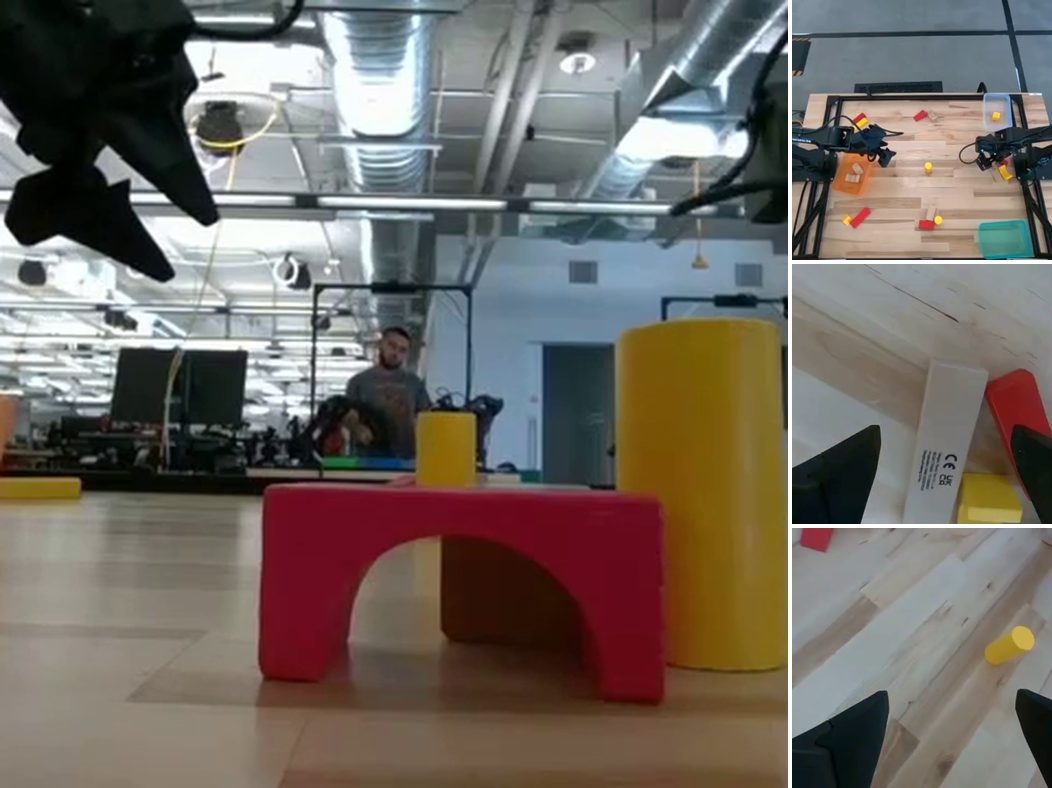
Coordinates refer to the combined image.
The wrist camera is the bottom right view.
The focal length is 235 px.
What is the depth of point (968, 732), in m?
0.268
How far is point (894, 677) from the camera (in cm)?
26.2
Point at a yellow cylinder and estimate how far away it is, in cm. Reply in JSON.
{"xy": [1008, 646], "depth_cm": 26.1}
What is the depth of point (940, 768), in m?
0.246
